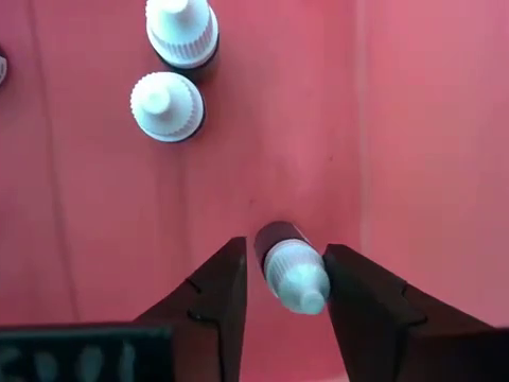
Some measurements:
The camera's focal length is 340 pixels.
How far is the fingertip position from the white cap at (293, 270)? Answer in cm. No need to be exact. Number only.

2

